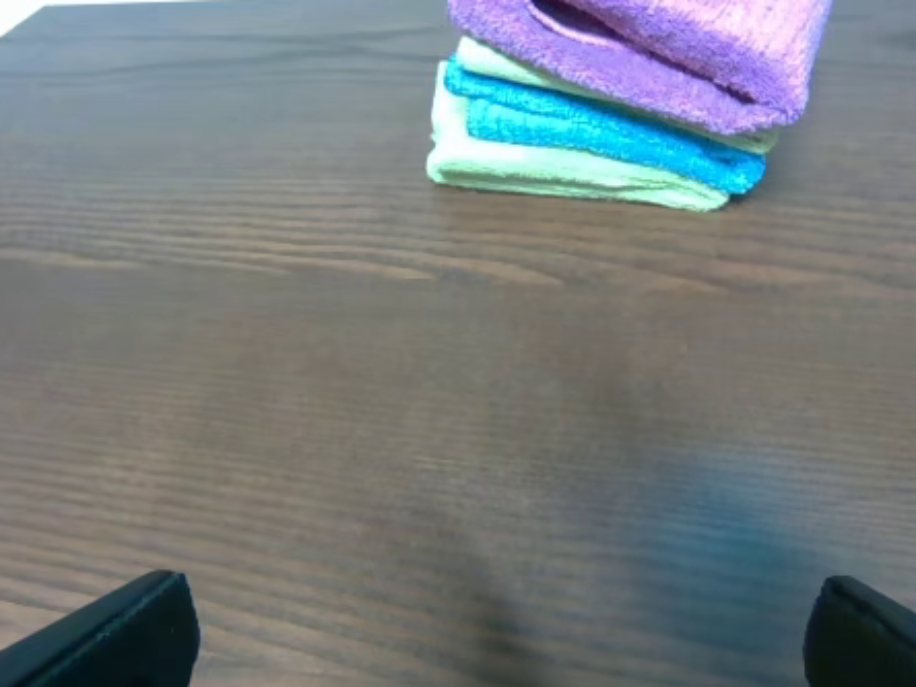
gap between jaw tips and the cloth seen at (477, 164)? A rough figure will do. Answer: 28 cm
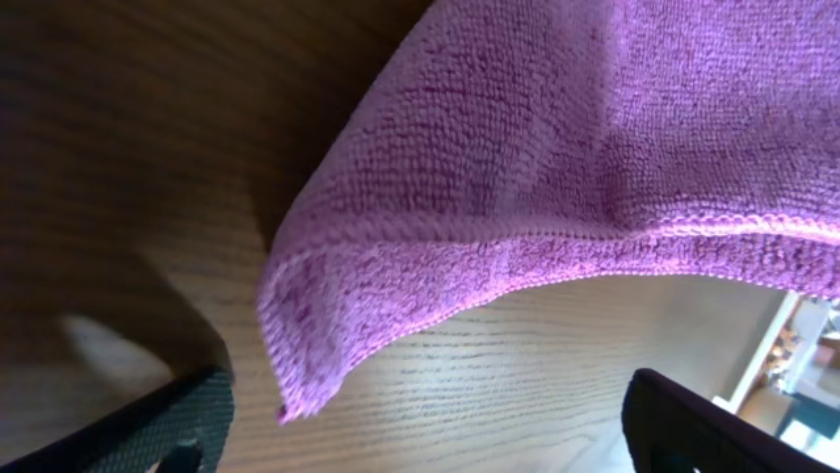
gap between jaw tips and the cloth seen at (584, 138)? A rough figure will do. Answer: 7 cm
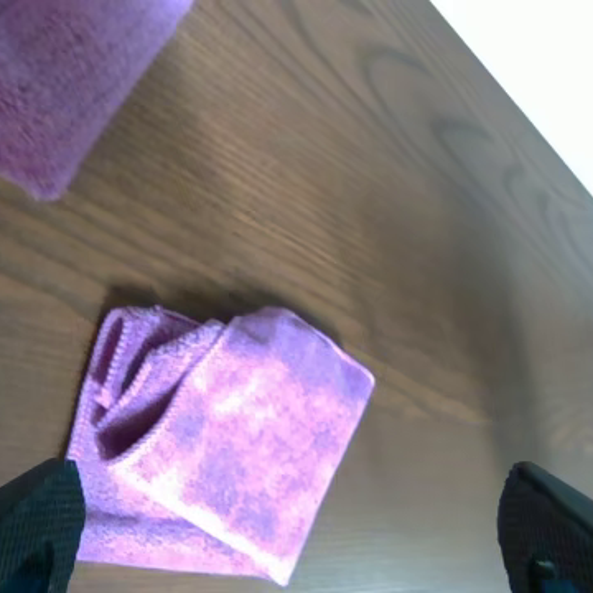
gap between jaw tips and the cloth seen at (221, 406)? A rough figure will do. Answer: 16 cm
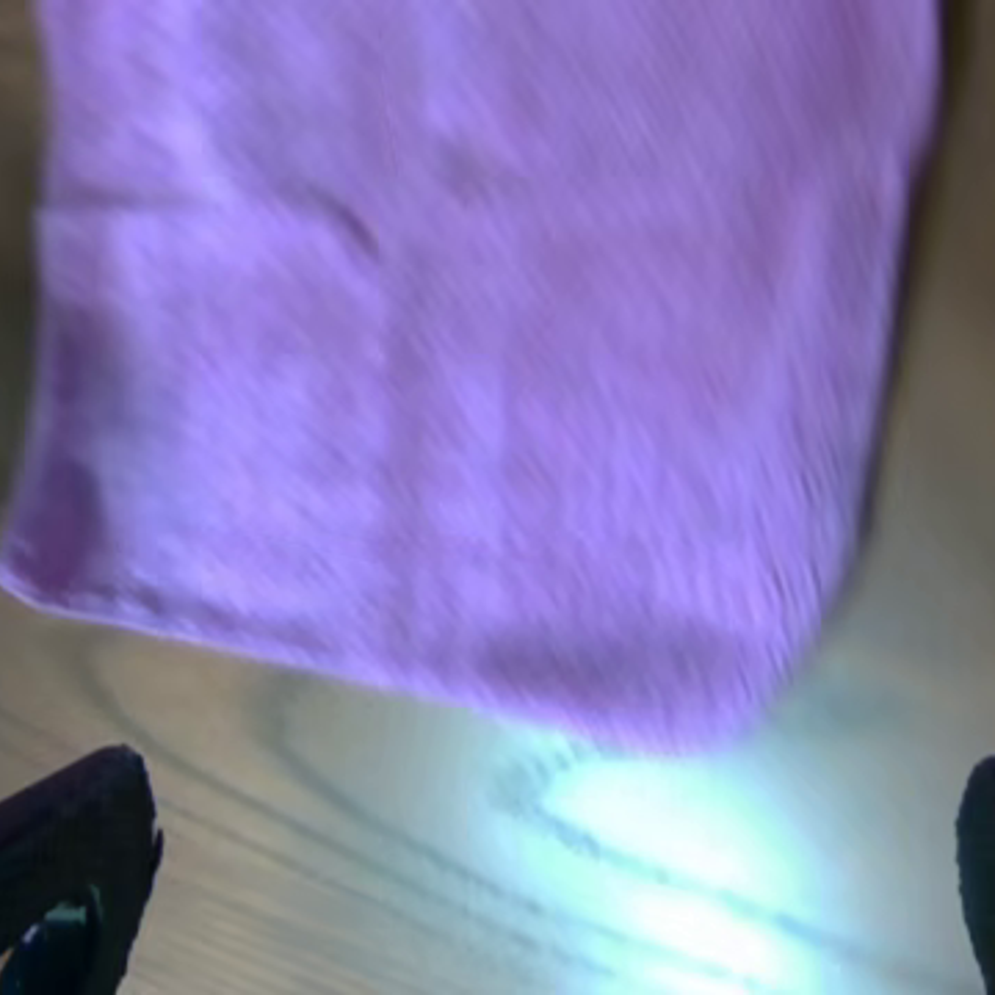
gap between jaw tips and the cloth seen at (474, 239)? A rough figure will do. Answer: 19 cm
